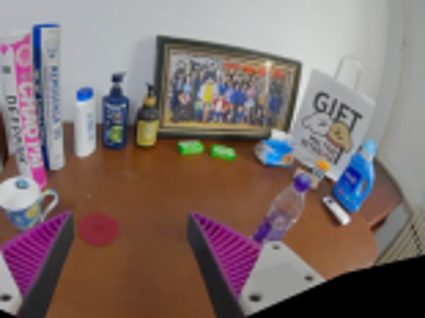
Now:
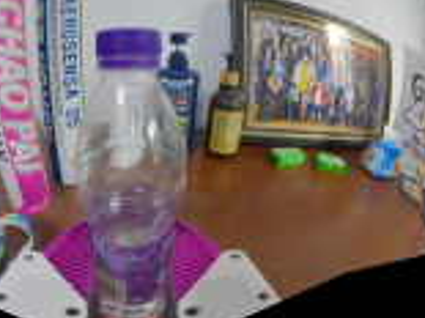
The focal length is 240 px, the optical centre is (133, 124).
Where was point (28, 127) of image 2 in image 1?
[37, 144]
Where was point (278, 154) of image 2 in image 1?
[182, 146]
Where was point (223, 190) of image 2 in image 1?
[144, 169]
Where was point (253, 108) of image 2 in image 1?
[168, 114]
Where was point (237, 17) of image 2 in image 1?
[159, 53]
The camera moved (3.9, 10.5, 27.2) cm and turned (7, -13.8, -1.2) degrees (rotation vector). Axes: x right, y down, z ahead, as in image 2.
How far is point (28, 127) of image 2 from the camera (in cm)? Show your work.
Same point in image 1: (37, 144)
Lens distortion: too large to triangulate
Depth ≈ 27.8 cm
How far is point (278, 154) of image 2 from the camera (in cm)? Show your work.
Same point in image 1: (182, 146)
Lens distortion: too large to triangulate
Depth ≈ 42.0 cm
